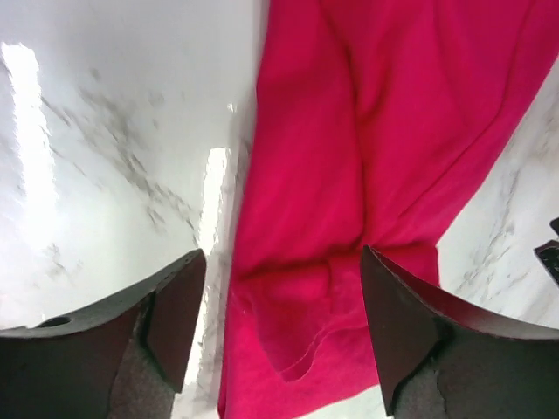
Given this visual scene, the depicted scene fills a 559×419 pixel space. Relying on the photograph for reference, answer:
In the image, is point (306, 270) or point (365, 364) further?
point (365, 364)

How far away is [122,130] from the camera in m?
0.157

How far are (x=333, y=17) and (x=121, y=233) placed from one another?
15.4cm

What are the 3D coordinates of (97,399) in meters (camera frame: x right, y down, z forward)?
(-0.035, 0.036, 0.064)

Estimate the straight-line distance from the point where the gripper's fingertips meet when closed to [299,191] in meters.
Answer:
0.063

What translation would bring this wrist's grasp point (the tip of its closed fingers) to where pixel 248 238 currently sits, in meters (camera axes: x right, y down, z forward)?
(-0.020, -0.002, 0.058)

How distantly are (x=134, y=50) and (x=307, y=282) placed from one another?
16.4 centimetres

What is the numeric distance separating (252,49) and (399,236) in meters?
0.162

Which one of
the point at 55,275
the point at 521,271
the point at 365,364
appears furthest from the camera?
the point at 521,271

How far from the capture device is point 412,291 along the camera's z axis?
91 mm

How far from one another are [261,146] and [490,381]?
0.493ft

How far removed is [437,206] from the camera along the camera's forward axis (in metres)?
0.236

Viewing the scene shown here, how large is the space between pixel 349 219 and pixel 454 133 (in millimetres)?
82

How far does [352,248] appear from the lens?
24.2 cm

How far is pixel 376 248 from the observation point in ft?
0.817

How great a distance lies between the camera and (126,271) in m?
0.195

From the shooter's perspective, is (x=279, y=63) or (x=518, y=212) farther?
(x=518, y=212)

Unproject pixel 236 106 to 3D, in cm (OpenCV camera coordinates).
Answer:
(-2.4, -5.3, 17.3)

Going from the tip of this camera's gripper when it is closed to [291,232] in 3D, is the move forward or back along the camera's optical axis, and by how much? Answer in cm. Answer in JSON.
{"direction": "forward", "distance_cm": 6.6}

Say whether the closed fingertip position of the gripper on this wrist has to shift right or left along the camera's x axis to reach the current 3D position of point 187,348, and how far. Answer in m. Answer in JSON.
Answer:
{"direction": "left", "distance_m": 0.030}

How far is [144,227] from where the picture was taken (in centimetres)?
18.6

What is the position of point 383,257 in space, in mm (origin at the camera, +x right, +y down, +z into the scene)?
(36, 17, 125)

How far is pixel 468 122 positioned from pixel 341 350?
0.634 feet

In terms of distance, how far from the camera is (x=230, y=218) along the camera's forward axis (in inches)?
8.11

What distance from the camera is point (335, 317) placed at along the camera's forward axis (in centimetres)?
24.4

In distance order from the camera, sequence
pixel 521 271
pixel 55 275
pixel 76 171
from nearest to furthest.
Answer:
pixel 76 171, pixel 55 275, pixel 521 271

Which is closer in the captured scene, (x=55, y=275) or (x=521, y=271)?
(x=55, y=275)
